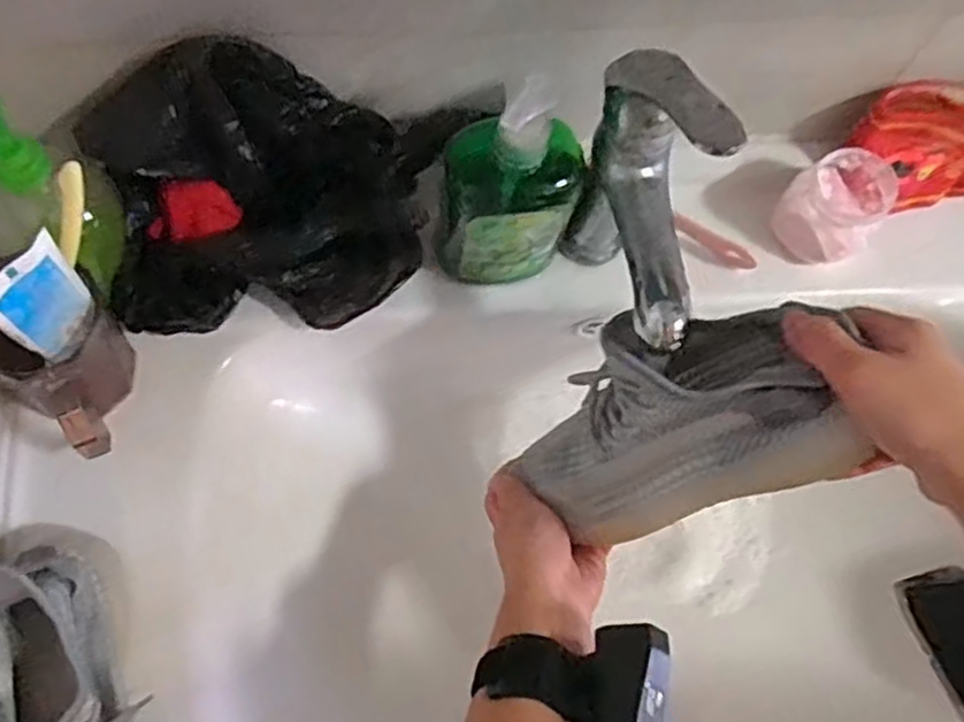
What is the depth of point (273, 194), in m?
0.440
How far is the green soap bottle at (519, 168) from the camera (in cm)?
47.6
